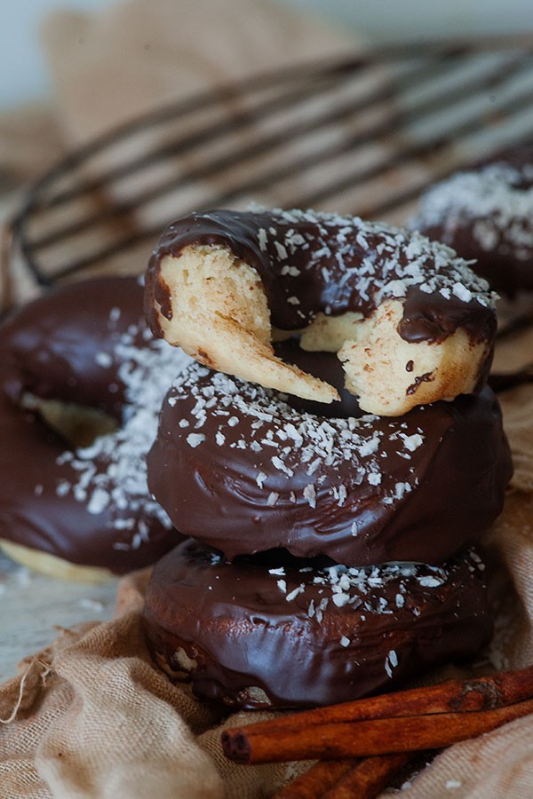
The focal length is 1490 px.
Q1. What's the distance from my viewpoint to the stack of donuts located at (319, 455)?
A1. 33 centimeters

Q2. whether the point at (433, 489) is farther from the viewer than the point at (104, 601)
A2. No

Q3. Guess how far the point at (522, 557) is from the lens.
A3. 36 centimeters

